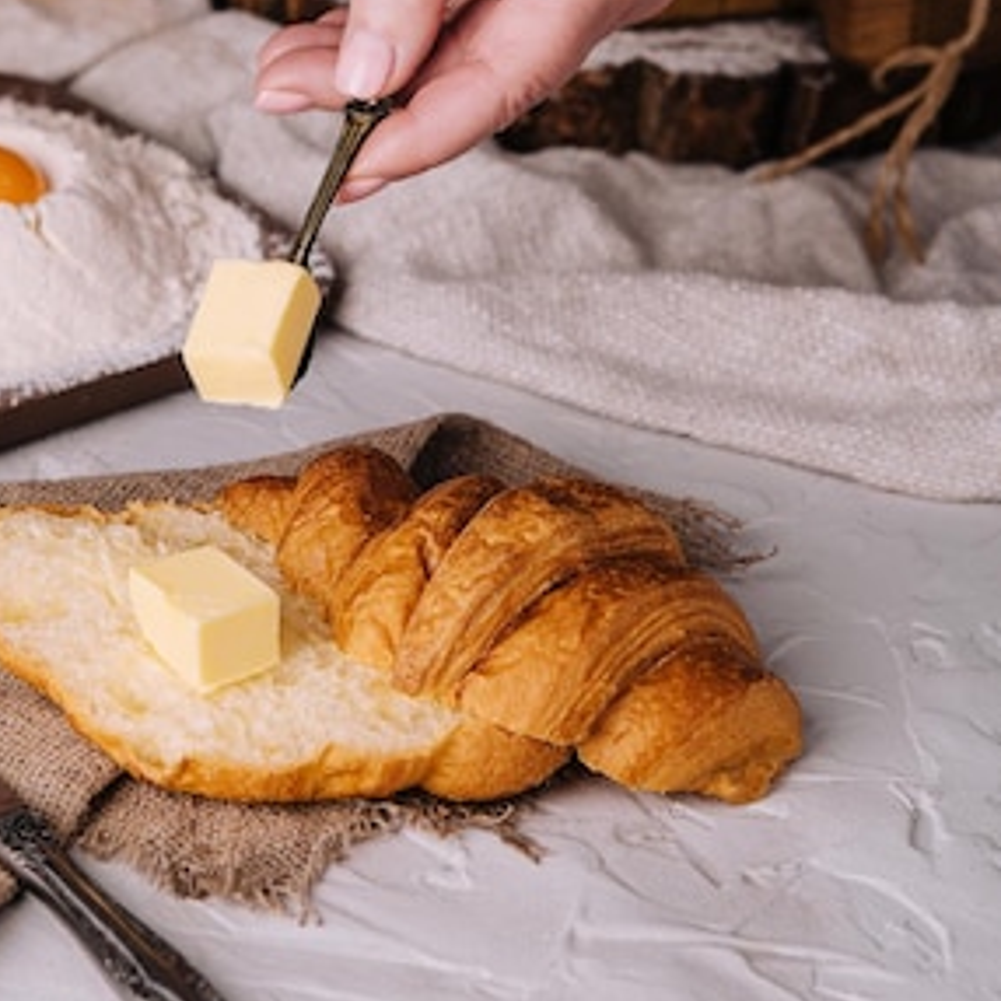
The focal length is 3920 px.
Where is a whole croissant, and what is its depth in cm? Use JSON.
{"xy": [537, 617], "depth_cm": 78.8}
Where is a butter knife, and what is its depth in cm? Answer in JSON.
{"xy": [61, 883], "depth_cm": 75.0}
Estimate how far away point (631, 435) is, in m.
0.94
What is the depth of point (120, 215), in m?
0.97
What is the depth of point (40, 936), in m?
0.75
